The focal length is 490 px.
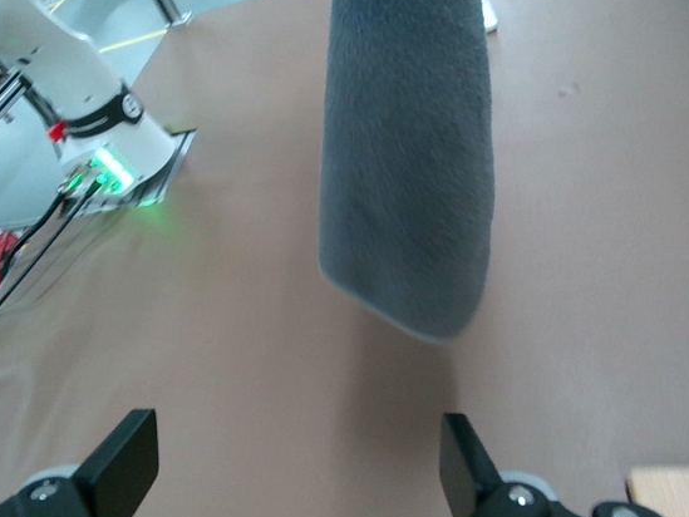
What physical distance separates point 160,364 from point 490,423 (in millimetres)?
379

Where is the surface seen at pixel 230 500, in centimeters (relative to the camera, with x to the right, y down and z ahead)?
(-10.7, 22.6, 45.5)

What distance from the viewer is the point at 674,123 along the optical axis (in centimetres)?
58.5

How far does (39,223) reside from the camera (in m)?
0.83

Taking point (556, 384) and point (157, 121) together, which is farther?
point (157, 121)

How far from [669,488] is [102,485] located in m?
0.40

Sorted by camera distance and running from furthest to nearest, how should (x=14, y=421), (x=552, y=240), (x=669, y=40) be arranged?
(x=669, y=40)
(x=14, y=421)
(x=552, y=240)

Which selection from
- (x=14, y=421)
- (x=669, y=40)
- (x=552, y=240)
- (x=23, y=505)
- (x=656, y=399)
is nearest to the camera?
(x=23, y=505)

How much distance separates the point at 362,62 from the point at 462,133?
6.6cm

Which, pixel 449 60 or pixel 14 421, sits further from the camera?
pixel 14 421

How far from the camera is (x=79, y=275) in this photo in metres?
0.73

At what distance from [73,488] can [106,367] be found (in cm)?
55.0

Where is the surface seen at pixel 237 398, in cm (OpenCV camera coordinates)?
(-11.4, 15.0, 52.0)

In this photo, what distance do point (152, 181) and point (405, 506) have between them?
0.67 m

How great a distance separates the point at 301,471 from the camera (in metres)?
0.45

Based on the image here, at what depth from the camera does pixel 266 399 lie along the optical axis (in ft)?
1.67

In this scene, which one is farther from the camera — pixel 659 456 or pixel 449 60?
pixel 659 456

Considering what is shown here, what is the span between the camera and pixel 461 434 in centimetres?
13.4

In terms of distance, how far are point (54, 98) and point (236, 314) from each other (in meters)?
0.45

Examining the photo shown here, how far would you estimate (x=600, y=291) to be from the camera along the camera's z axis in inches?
18.90

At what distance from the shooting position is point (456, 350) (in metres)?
0.48

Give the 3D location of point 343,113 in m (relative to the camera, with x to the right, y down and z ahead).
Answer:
(-0.001, -0.082, 0.274)

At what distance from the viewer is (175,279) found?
2.181ft
